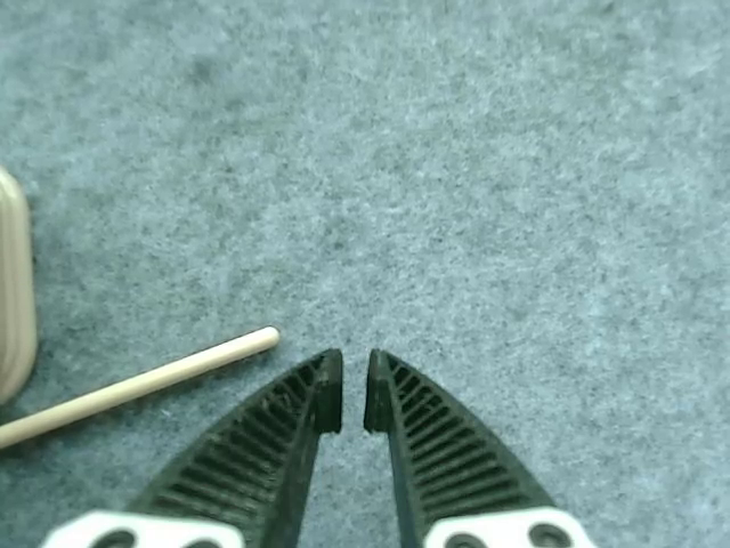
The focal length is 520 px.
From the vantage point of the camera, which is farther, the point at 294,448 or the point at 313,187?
the point at 313,187

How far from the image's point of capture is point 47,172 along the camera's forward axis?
8.92 inches

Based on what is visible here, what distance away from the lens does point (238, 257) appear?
8.77 inches

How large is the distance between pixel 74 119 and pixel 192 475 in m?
0.202

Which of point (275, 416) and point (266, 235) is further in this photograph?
point (266, 235)

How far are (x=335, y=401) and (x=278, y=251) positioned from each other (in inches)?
4.47

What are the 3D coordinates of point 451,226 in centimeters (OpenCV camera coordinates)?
(4.0, -1.8, 22.7)

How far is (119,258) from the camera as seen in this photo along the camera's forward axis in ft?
0.728

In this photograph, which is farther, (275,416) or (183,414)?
(183,414)

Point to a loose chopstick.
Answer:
(137, 388)

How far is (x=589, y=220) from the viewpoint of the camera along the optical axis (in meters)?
0.229

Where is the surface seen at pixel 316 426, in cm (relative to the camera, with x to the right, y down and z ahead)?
(-1.0, 3.4, 11.2)

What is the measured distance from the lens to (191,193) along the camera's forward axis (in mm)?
226

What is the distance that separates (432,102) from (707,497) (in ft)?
0.668

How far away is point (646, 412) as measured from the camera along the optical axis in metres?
0.217

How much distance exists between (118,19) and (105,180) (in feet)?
0.250

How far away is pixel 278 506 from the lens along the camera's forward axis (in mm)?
83

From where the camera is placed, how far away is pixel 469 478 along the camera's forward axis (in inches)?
3.45
